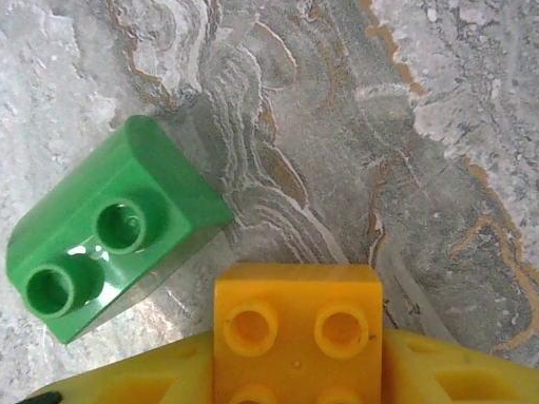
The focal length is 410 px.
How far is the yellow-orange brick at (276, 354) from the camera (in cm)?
7.6
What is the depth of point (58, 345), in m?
0.100
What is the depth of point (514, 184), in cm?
9.2
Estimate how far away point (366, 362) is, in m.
0.076
